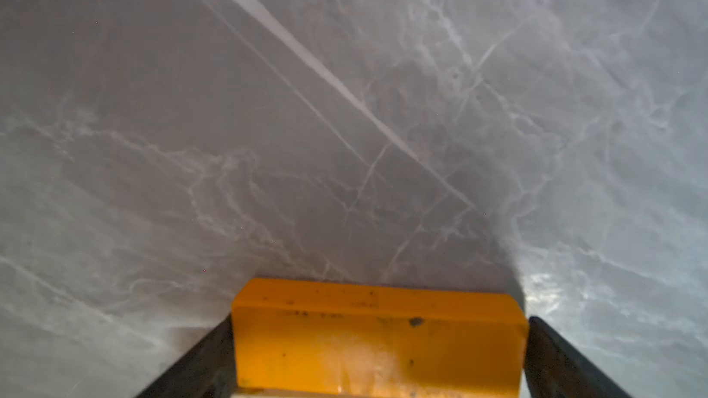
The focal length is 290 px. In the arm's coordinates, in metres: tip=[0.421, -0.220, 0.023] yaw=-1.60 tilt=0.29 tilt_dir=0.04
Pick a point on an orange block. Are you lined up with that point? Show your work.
Orange block: at (377, 346)
Going straight down, the gripper lands at: (384, 334)
Offset right in the image ≈ -0.001 m
Offset up in the image ≈ 0.004 m
Image right, in the arm's axes = (cos(yaw), sin(yaw)) = (cos(-1.60), sin(-1.60)) = (-0.029, -1.000)
Image up, in the arm's axes = (-sin(yaw), cos(yaw)) = (1.000, -0.029)
Move = offset right × image right + offset up × image up = -0.001 × (-0.029, -1.000) + 0.004 × (1.000, -0.029) = (0.004, 0.001) m
Goal = tip + move = (0.421, -0.220) + (0.004, 0.001) = (0.425, -0.219) m
Length of the move = √(0.004² + 0.001²) = 0.004 m
Lined up (within 0.02 m)? 0.004 < 0.02, so yes
